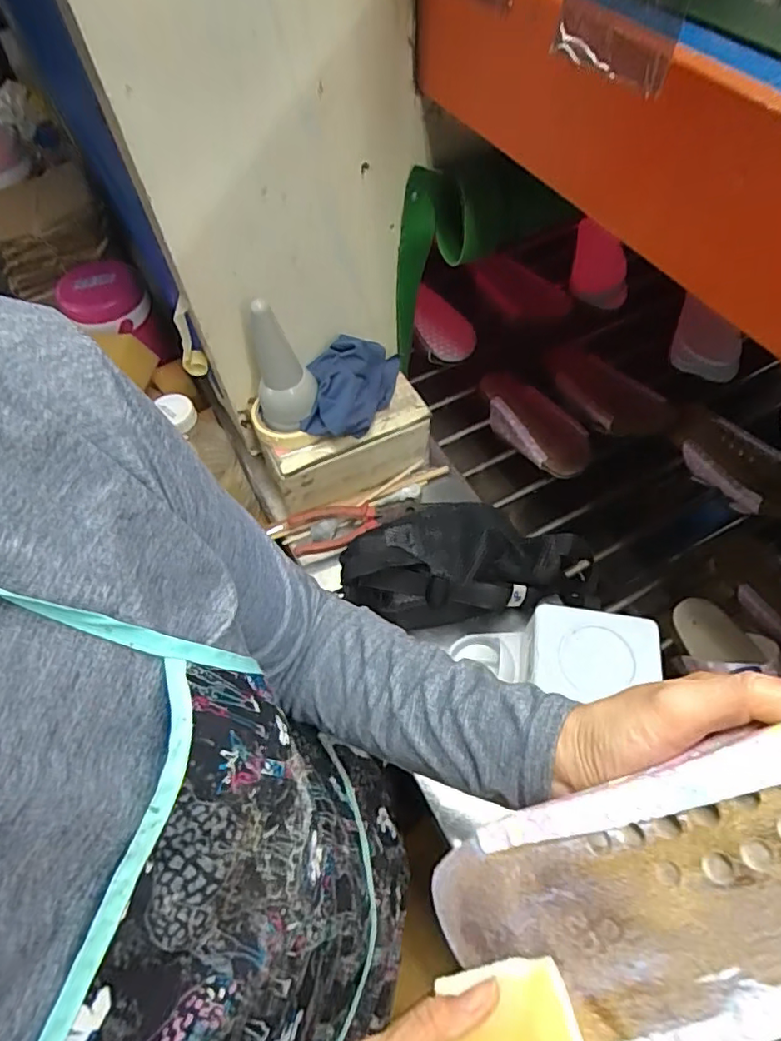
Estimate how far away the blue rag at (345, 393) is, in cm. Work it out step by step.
Edge pixels: (346, 335), (346, 437)
Actual span ≈ 11.7 cm
Span in pixels = 437 - 335 = 102 px
Focal length ≈ 570 px
Distance = focal length * actual span / span in pixels = 570 * 11.7 / 102 = 65.4 cm
